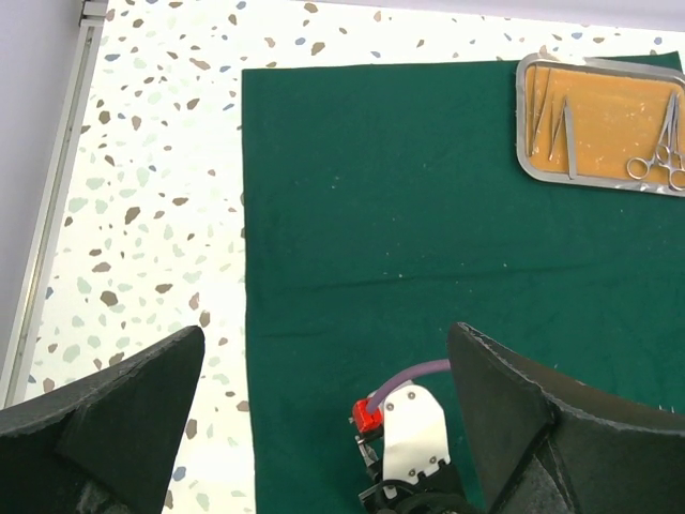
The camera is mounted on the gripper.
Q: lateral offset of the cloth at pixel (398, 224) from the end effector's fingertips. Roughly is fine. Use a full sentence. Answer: Centering the tool tip on the cloth at pixel (398, 224) calls for a sideways translation of 0.07 metres right.
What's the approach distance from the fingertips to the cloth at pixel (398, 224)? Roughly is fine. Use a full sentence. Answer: The forward distance from the fingertips along the gripper's axis to the cloth at pixel (398, 224) is 0.29 metres.
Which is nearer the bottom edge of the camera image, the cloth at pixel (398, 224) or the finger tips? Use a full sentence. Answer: The finger tips are closer to the bottom edge than the cloth at pixel (398, 224).
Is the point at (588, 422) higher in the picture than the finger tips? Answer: No.
